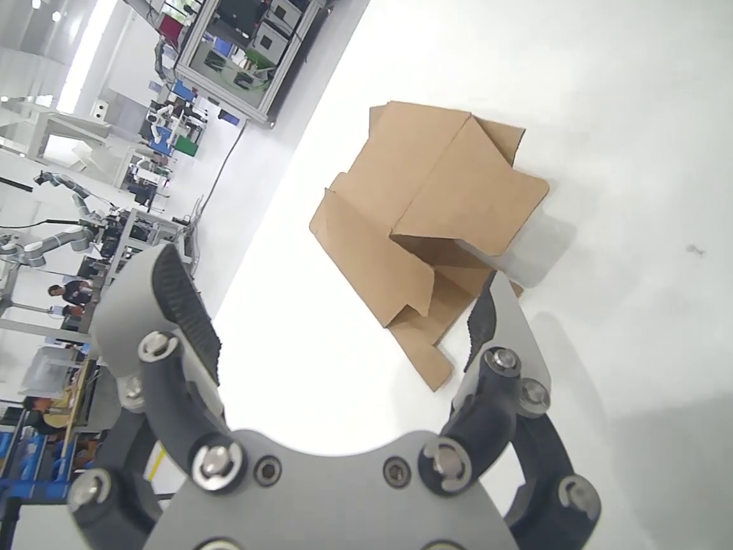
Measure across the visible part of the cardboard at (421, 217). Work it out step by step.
True span ≈ 14.3 cm
Edges: (372, 312), (475, 117)
Span in pixels = √((475 - 372)² + (312 - 117)²) = 221 px
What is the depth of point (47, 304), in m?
4.07
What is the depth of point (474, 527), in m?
0.05
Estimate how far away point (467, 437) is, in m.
0.07
